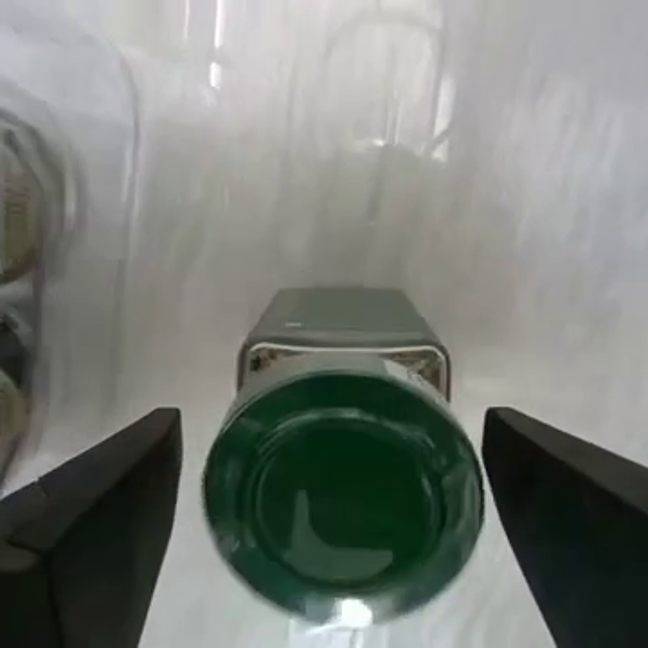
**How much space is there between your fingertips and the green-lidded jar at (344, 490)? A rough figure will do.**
2 centimetres

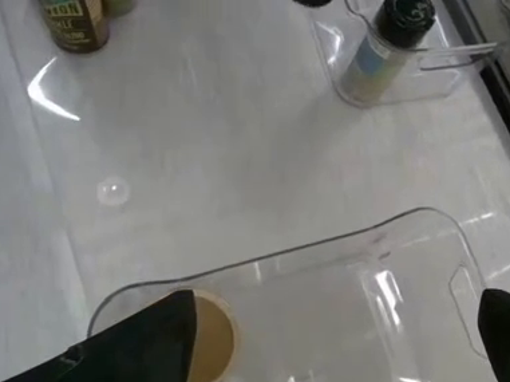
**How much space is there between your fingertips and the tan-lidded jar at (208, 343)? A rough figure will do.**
16 centimetres

